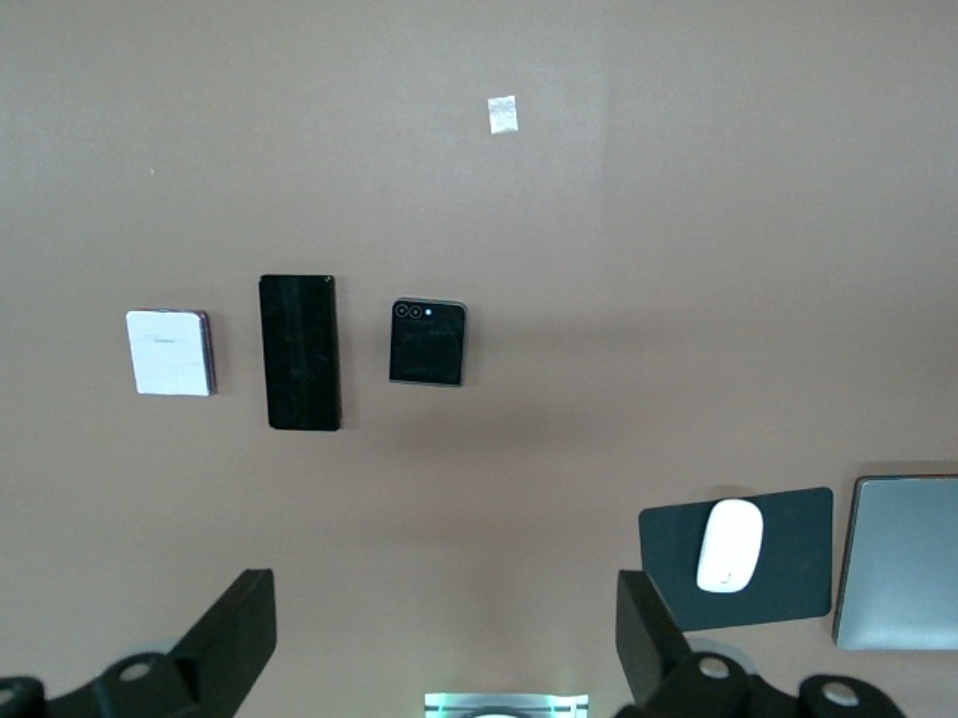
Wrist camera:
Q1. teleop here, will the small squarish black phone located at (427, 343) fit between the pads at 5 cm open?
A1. No.

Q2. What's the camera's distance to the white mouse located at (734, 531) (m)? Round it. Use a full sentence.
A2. The camera sees the white mouse located at (734, 531) at a depth of 0.61 m.

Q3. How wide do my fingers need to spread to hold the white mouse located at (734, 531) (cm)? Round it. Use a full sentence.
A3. The physical width of the white mouse located at (734, 531) comes out to 6 cm.

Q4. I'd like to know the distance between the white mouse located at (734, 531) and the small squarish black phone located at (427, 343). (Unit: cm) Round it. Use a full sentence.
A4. A string stretched from the white mouse located at (734, 531) to the small squarish black phone located at (427, 343) would measure 38 cm.

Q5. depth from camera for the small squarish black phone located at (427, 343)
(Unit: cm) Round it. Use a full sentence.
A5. The small squarish black phone located at (427, 343) lies at roughly 57 cm from the camera.

